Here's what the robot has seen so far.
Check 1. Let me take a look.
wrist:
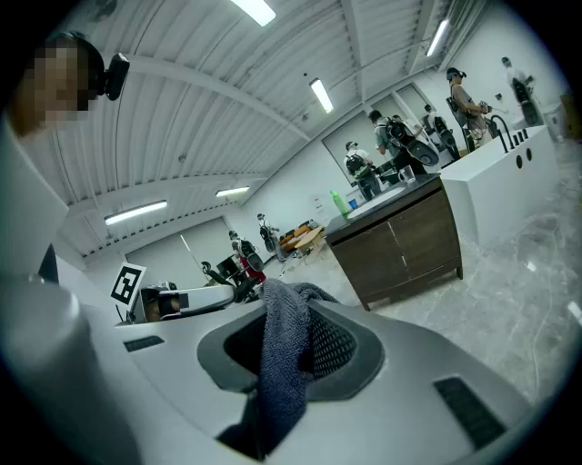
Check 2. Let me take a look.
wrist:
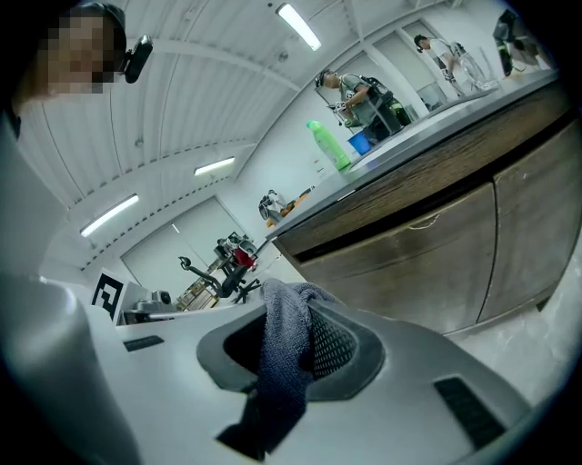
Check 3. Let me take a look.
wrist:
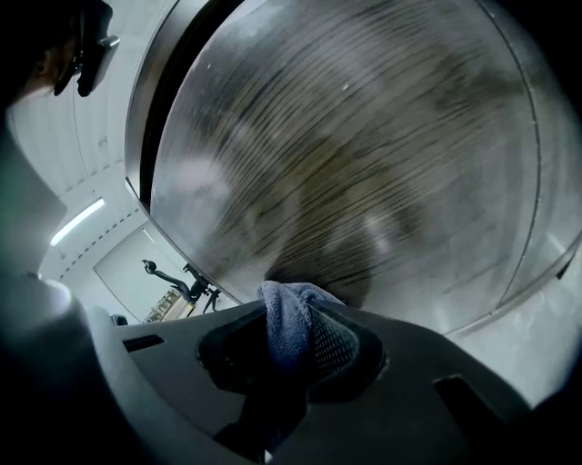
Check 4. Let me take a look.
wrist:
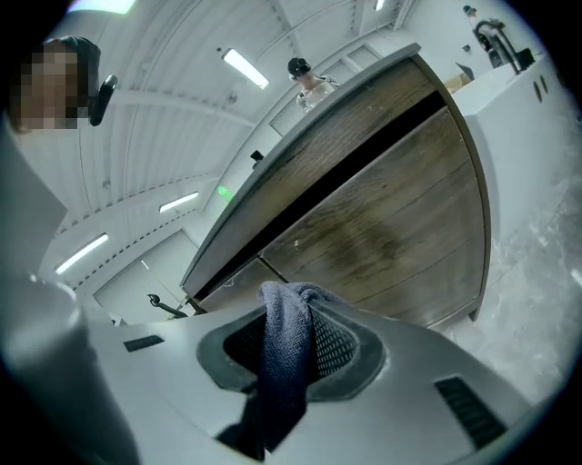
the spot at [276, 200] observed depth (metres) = 0.2
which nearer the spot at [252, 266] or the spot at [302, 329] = spot at [302, 329]
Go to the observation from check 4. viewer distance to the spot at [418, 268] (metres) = 0.2
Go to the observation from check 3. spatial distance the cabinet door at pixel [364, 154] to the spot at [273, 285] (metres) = 0.1
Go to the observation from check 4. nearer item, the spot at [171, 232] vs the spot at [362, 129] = spot at [362, 129]
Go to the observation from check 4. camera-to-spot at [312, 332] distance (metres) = 0.1
